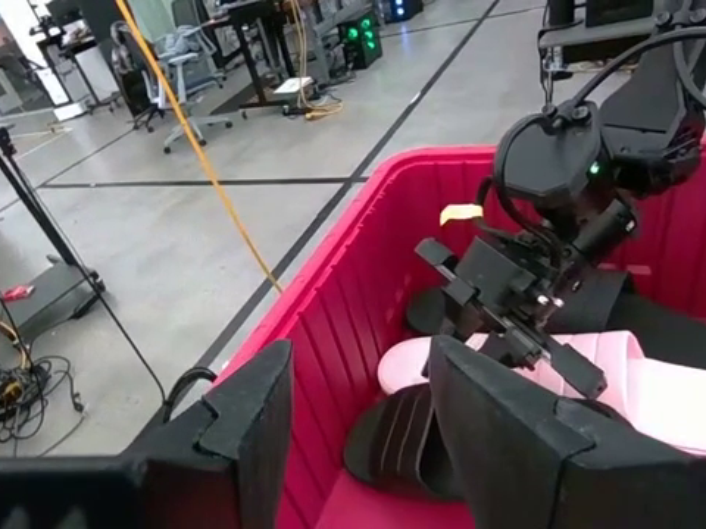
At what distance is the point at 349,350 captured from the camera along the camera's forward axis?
19.07 inches

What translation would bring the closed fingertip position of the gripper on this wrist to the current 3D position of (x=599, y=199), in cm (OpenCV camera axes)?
(16.9, -6.6, 23.5)

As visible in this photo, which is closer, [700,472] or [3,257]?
[700,472]

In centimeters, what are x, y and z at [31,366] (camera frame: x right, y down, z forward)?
(-149.3, 47.5, 207.5)

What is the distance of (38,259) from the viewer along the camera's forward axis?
9.660 ft

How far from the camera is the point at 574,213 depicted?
0.35 meters

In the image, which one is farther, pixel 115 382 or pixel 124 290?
pixel 124 290

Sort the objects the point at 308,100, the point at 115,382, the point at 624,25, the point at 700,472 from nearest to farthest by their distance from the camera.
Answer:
the point at 700,472 → the point at 624,25 → the point at 115,382 → the point at 308,100

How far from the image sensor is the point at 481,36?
4.69 meters

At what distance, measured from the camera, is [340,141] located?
3475mm

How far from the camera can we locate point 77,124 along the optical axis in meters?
5.82

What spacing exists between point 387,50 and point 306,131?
1.92m

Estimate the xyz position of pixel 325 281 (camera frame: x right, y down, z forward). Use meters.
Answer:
(-0.026, 0.016, 0.435)

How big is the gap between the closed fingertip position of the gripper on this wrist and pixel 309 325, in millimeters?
308

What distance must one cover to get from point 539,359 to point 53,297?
265.3 cm

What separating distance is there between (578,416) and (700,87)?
16.24 inches

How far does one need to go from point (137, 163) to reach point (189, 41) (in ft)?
5.01

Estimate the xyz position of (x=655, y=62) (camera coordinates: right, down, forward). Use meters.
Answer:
(0.229, -0.154, 0.380)

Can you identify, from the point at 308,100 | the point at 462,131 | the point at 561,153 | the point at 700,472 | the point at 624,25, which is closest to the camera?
the point at 700,472

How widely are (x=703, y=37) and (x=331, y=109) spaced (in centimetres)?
388.4

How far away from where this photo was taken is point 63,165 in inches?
185.45

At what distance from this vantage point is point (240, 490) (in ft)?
0.20

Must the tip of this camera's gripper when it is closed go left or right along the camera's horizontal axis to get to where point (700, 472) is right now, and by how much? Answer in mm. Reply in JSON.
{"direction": "right", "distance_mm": 28}

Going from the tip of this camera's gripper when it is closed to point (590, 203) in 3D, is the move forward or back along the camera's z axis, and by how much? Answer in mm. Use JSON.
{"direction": "forward", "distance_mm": 232}

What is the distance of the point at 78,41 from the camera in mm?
5345

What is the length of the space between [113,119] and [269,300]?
4689 millimetres
